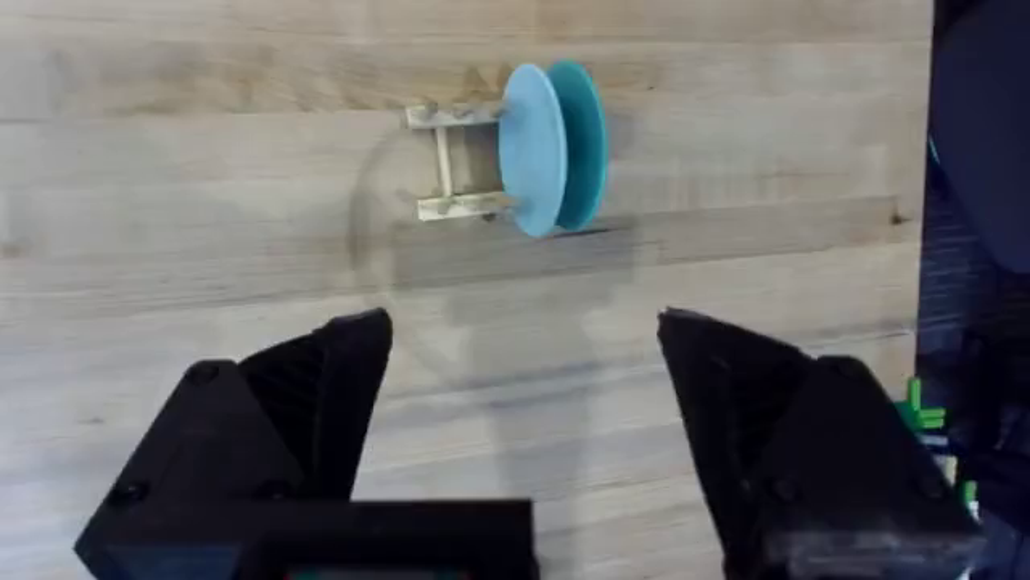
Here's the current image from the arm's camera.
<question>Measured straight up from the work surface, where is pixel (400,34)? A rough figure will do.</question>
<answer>0 in</answer>
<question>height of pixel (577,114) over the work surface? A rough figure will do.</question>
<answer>4 in</answer>
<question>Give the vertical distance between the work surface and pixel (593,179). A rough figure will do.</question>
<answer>4 in</answer>
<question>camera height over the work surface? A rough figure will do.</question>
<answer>18 in</answer>
